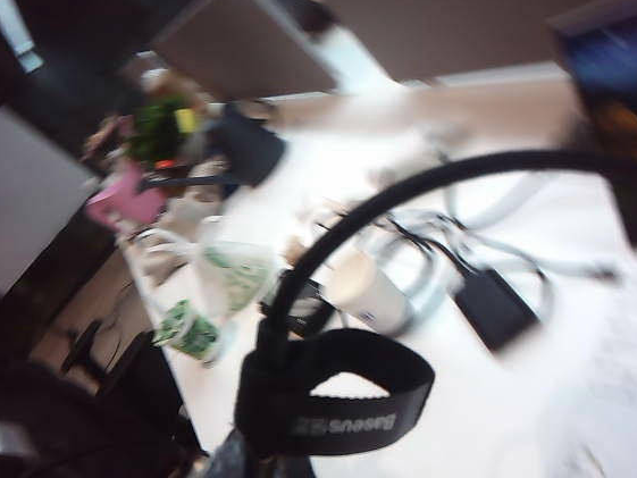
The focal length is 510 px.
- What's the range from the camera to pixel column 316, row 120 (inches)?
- 49.6 inches or so.
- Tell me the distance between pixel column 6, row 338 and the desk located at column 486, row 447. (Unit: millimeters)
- About 5136 millimeters, straight-line.
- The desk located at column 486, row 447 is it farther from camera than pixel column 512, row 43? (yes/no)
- No
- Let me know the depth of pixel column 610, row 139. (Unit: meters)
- It's about 0.417 meters away.
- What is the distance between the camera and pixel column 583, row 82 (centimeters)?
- The depth is 40.7 centimeters.
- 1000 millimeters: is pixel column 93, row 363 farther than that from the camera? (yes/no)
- Yes
